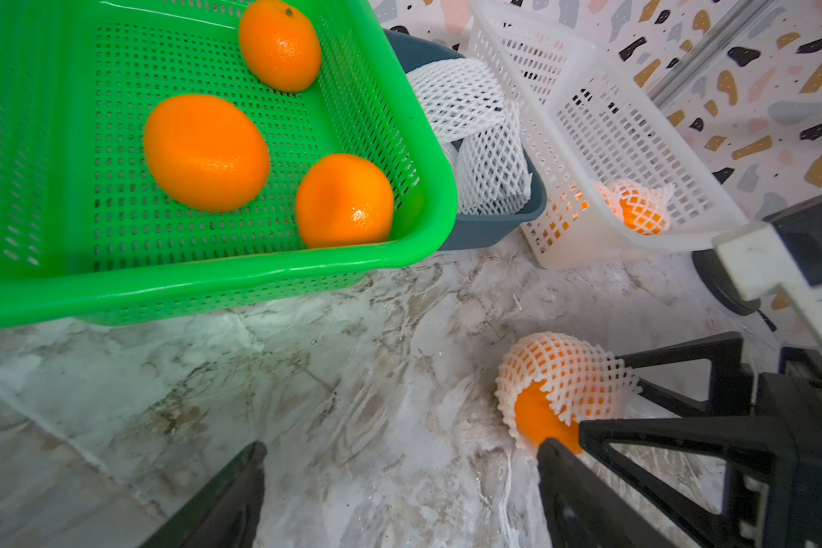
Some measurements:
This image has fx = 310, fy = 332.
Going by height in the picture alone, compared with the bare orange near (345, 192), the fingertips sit lower.
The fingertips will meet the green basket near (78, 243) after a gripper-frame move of 0.201m left, 0.019m up and 0.122m forward.
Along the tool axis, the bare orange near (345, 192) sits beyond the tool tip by 0.142m.
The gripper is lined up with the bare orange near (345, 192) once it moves 0.036m left and 0.044m up.
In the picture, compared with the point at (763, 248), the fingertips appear lower.
